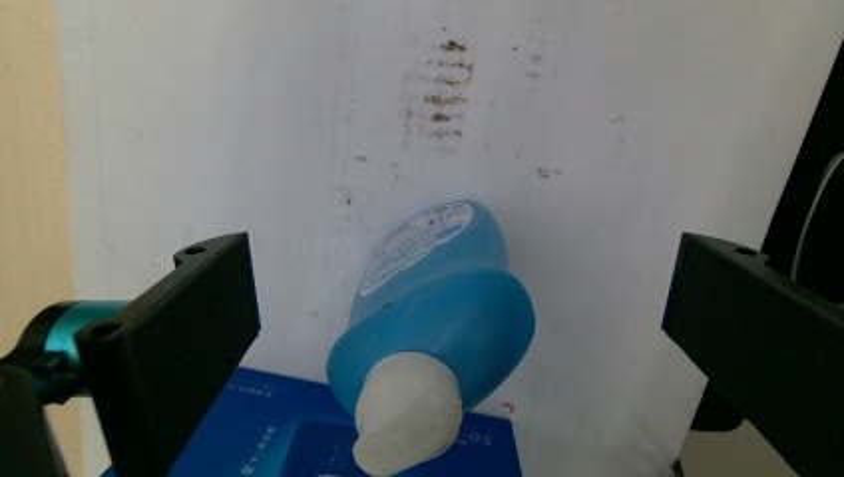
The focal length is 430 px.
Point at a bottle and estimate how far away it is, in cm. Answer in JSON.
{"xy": [432, 344], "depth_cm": 14.5}
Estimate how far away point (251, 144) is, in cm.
30.1
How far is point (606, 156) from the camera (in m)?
0.290
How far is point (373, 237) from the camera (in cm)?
31.3
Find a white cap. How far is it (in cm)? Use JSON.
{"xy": [409, 412], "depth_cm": 12.3}
